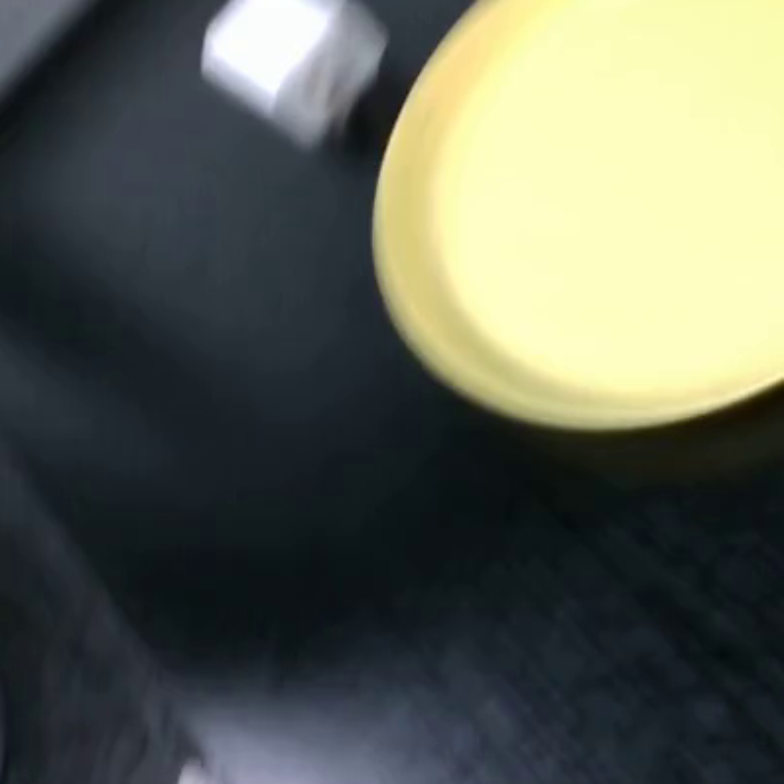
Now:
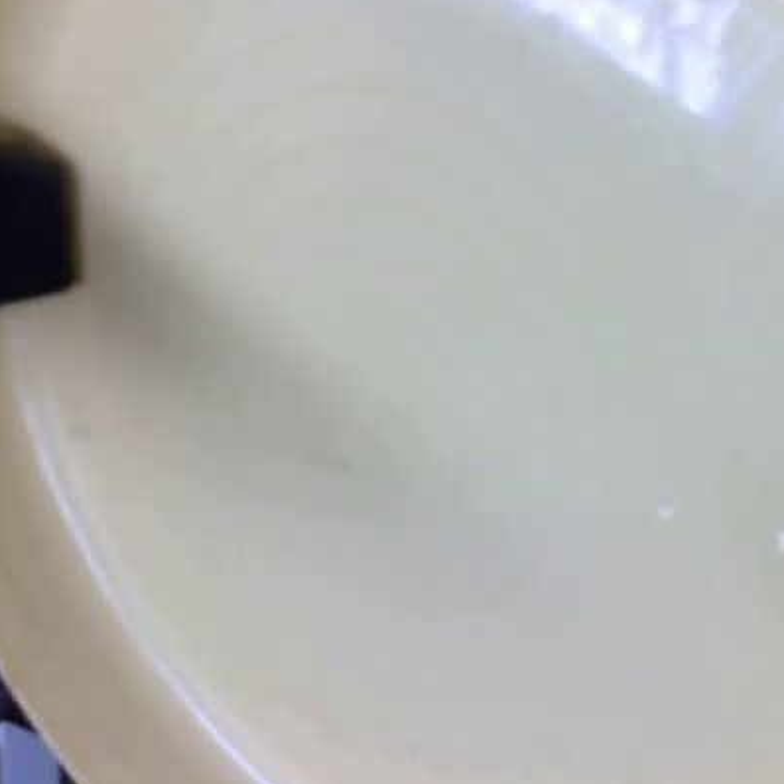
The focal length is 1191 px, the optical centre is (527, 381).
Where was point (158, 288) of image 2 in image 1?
out of view
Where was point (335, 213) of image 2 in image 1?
out of view
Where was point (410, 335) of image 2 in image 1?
out of view
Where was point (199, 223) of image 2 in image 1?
out of view
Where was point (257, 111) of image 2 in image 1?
out of view
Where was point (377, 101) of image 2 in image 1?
out of view
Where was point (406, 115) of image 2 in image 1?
out of view
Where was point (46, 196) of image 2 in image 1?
out of view
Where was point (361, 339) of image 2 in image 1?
out of view
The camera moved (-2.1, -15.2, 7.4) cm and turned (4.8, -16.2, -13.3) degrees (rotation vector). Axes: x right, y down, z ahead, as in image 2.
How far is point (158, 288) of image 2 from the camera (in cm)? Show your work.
Match in image 1: out of view, so can't triangulate
Depth ≈ 18.1 cm
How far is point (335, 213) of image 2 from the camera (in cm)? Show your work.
Match in image 1: out of view, so can't triangulate
Depth ≈ 16.0 cm
